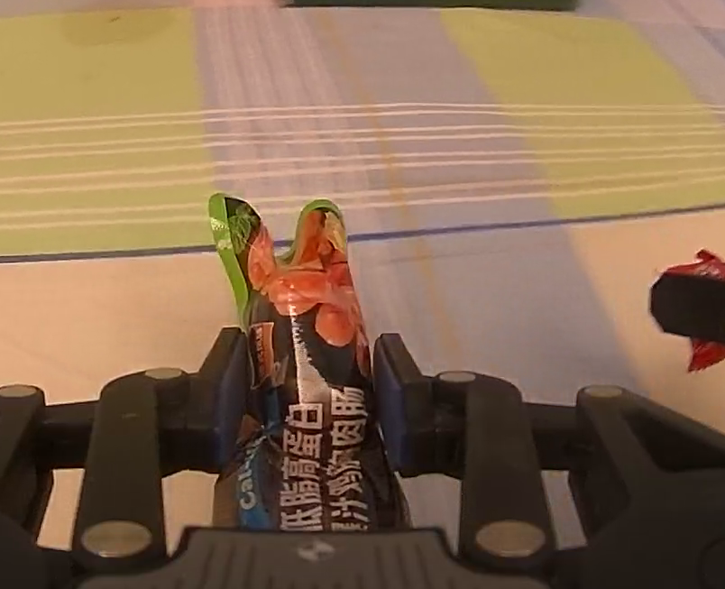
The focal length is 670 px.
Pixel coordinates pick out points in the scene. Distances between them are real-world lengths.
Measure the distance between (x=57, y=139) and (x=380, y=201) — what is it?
0.477 ft

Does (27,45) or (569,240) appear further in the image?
(27,45)

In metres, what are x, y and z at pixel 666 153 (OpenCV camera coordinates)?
(0.166, -0.071, 0.335)

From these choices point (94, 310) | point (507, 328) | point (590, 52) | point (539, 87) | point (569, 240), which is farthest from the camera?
point (590, 52)

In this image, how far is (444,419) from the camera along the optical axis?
0.349 feet

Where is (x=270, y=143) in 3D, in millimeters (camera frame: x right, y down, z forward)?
(-41, -66, 291)

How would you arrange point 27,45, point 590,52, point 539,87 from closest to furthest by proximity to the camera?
1. point 27,45
2. point 539,87
3. point 590,52

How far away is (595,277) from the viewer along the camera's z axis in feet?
0.902

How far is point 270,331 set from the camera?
5.90 inches

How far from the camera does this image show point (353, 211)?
0.276m

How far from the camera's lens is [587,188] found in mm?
308

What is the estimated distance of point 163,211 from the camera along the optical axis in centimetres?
25.9

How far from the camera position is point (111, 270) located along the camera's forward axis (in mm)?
239

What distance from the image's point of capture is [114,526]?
6.6 cm

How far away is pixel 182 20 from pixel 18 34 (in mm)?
94

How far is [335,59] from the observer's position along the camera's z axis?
1.105 ft

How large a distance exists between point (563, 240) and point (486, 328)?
2.47 inches

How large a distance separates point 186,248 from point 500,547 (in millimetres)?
206

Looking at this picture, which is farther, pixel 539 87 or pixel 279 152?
pixel 539 87

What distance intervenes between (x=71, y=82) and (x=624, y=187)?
0.277 meters

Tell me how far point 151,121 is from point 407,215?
0.402 ft

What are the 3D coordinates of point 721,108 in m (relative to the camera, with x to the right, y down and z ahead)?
(0.230, -0.108, 0.373)

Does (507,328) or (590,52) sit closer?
(507,328)
